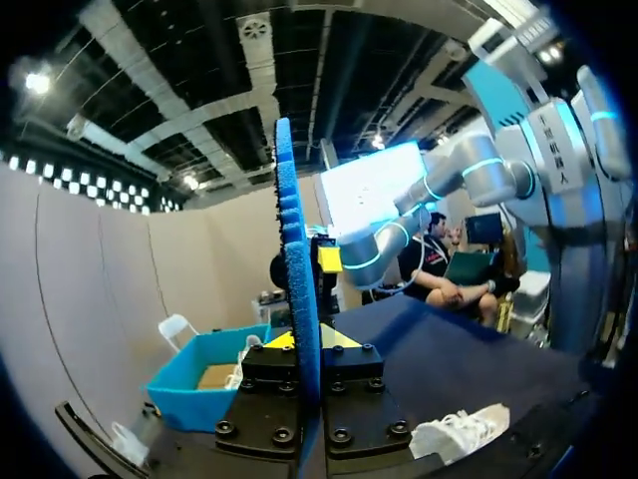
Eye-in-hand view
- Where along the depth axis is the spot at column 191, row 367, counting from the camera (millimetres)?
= 514
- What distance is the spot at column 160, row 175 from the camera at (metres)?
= 4.940
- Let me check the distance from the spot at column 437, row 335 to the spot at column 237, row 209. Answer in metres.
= 2.504
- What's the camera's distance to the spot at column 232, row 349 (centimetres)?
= 64.0
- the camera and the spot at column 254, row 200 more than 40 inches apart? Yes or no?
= Yes.
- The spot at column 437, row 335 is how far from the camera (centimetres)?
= 54.9
